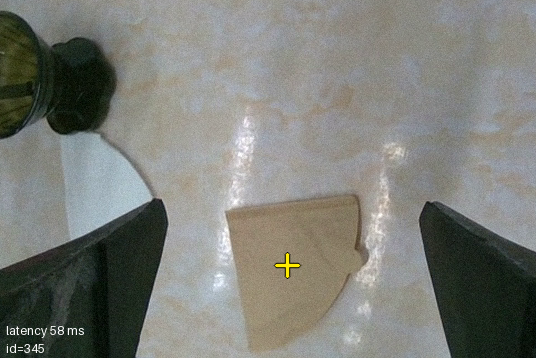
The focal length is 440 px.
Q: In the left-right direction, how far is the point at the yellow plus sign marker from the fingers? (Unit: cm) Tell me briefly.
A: Best guess: 0.9cm to the left.
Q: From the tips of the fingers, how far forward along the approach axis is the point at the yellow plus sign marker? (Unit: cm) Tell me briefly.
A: 7.3cm forward.
